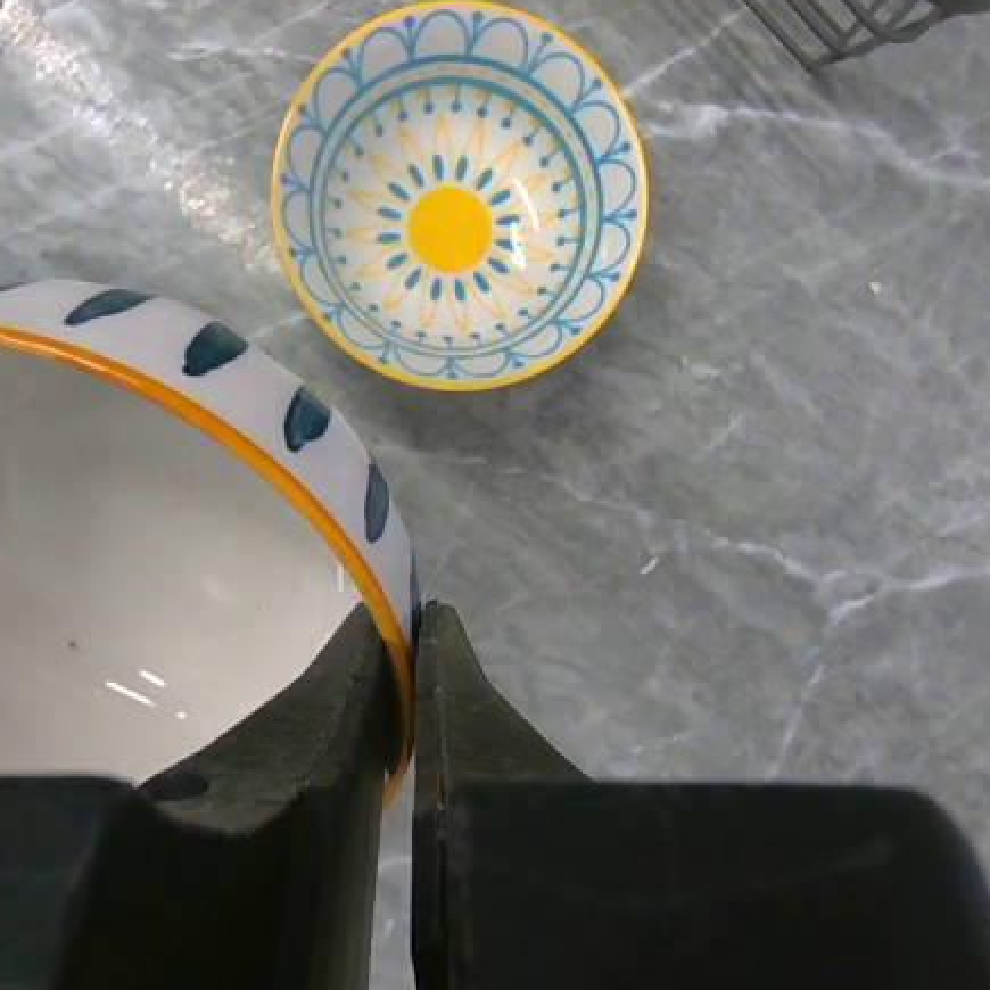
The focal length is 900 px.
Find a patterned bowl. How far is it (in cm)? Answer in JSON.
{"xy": [460, 167], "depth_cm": 32.8}
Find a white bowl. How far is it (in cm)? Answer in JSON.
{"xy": [21, 529], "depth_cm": 17.0}
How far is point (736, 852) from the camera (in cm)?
3.2
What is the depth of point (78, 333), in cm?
11.1
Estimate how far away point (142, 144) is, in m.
0.35
